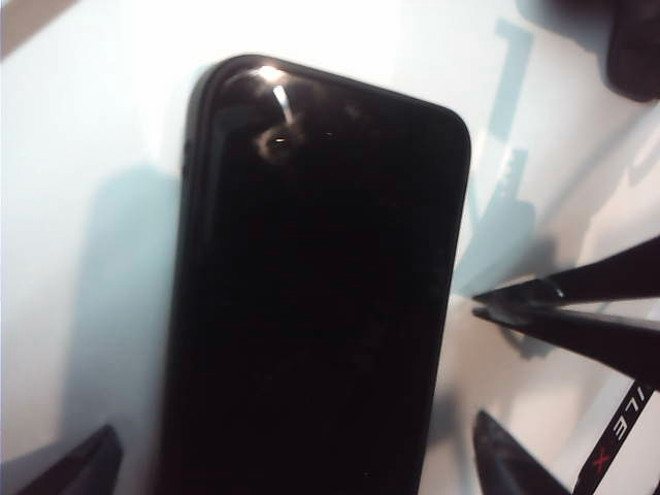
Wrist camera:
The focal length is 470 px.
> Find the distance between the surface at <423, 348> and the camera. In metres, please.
0.146 metres
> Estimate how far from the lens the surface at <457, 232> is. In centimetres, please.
14.4 centimetres
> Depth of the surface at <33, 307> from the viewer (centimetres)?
9.3 centimetres
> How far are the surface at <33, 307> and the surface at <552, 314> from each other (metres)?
0.129 metres
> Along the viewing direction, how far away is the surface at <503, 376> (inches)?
7.6 inches
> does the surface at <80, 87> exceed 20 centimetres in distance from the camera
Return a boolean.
false
